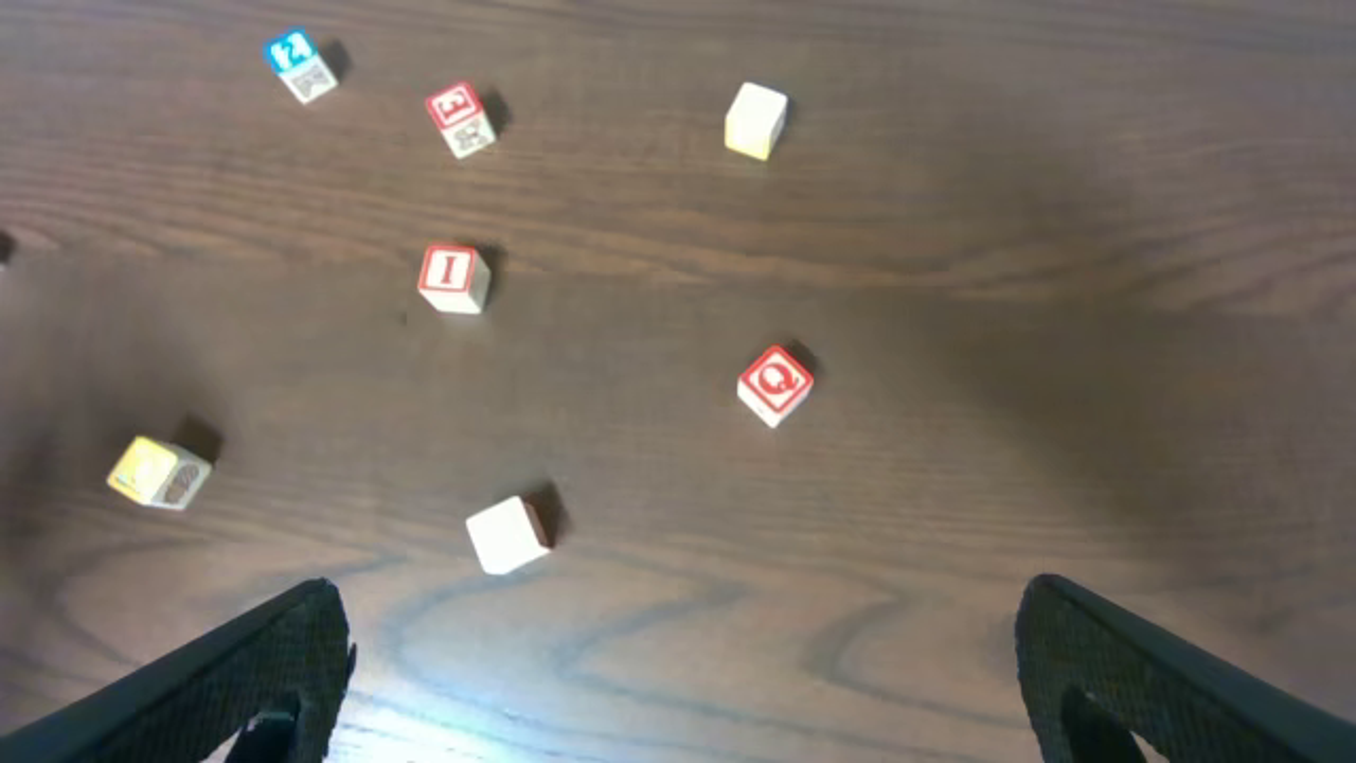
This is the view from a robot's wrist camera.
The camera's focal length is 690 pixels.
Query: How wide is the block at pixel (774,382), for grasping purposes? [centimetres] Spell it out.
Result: Three centimetres
